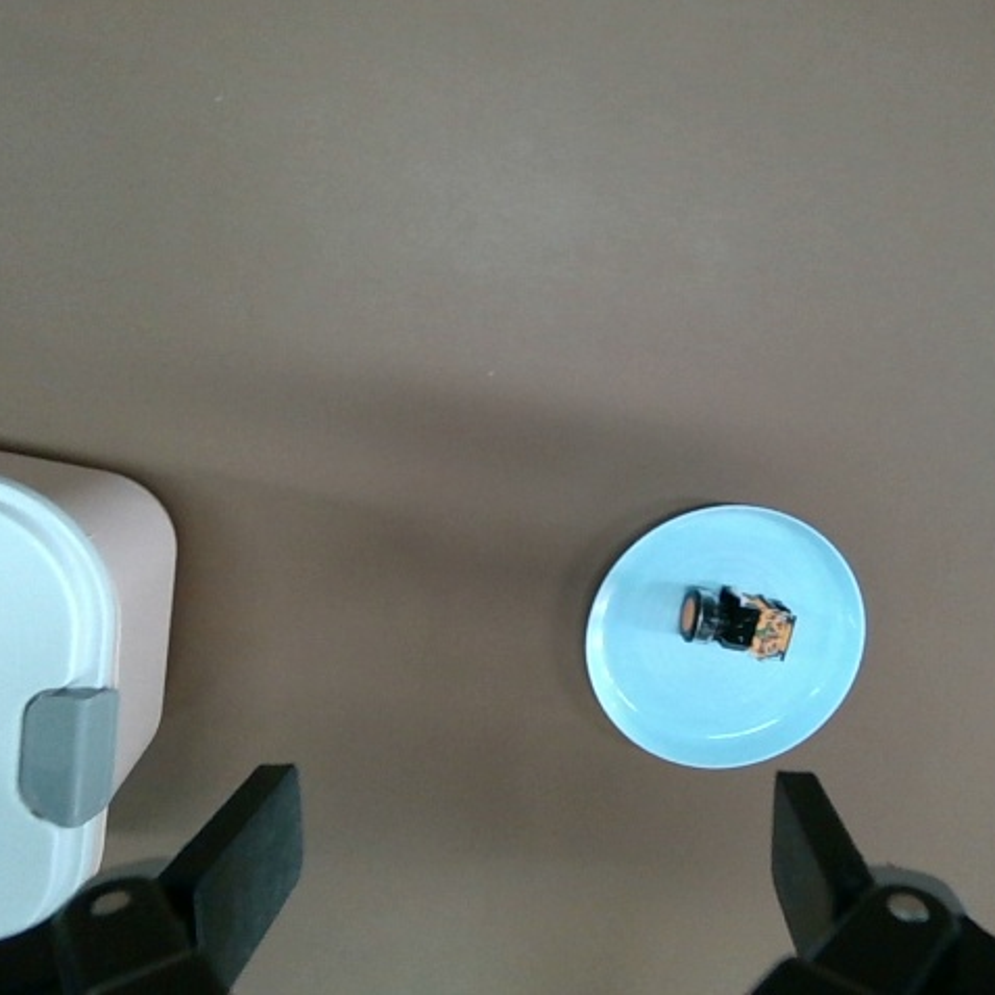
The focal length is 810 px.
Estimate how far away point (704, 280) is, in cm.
49.1
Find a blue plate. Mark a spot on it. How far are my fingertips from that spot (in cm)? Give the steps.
Where the fingertips would meet: pixel (544, 791), depth: about 16.4 cm
Blue plate: pixel (701, 704), depth: about 55.3 cm
Ahead = object depth - fingertip depth = 55.3 - 16.4 = 38.9 cm
Right of the fingertips: about 8.2 cm
Down from the fingertips: about 8.2 cm
Total distance = sqrt(ahead^2 + right^2 + down^2) = sqrt(38.9^2 + 8.2^2 + 8.2^2) = 40.6 cm
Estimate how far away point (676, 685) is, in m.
0.548
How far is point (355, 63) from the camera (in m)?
0.448
